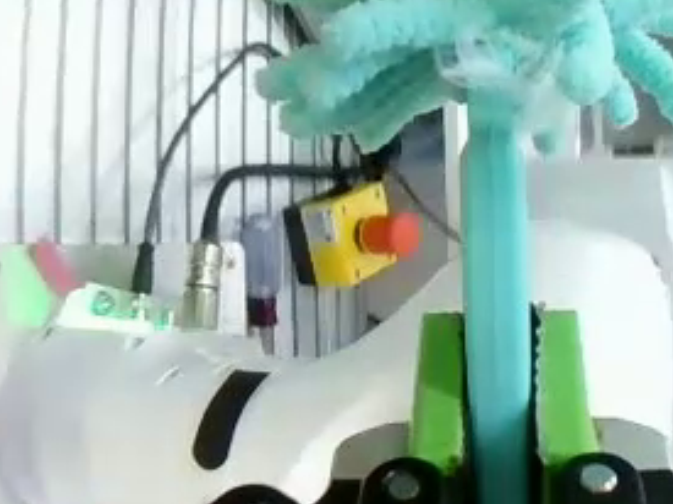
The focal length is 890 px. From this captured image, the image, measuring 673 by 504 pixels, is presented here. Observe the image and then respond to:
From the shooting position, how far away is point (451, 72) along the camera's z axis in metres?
0.113

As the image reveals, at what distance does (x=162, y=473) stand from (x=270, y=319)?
282mm

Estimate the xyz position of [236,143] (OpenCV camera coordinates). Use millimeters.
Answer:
(-81, -86, 705)

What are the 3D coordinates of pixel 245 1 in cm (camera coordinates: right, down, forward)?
(-7.9, -20.9, 72.6)

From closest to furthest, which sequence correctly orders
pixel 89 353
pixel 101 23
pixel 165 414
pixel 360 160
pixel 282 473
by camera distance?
pixel 282 473
pixel 165 414
pixel 89 353
pixel 101 23
pixel 360 160

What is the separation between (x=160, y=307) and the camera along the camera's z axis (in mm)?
605

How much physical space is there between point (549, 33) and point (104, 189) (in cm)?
54.0

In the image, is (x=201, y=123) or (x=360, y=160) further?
(x=360, y=160)

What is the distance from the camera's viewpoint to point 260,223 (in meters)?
0.725

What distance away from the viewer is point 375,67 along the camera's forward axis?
11.6 cm

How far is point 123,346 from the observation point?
0.517 metres

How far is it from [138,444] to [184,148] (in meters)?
0.266

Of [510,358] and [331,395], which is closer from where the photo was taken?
[510,358]

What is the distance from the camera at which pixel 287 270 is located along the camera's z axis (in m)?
0.751

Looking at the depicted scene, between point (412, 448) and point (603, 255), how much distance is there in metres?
0.269

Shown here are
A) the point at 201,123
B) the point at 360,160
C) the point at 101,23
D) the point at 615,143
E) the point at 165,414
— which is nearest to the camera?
the point at 165,414

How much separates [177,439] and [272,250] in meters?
0.300

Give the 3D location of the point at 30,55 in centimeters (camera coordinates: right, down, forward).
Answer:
(-20.7, -12.6, 56.2)

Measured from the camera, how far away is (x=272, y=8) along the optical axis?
0.749 meters

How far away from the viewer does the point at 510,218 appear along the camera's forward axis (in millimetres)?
128

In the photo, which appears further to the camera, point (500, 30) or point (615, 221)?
point (615, 221)

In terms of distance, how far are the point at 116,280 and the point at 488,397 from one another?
51.7cm

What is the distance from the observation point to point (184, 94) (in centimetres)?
67.3
